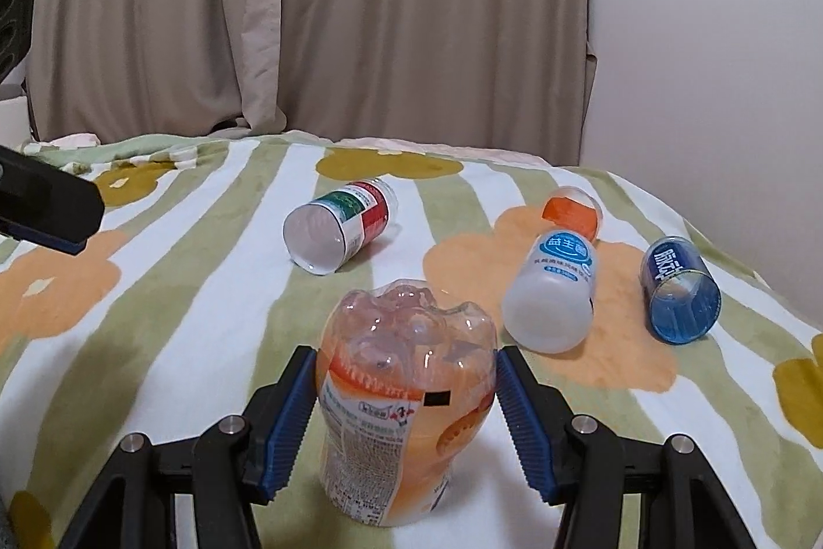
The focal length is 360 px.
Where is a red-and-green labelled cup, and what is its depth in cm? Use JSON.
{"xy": [341, 221], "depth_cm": 27.5}
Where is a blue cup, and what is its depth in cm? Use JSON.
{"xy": [678, 291], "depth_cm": 21.0}
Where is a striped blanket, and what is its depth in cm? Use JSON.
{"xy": [218, 319], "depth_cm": 22.2}
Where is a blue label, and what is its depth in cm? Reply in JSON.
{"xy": [567, 246], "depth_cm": 22.0}
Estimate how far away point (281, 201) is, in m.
0.42
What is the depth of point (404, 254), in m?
0.32
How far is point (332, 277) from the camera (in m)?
0.28
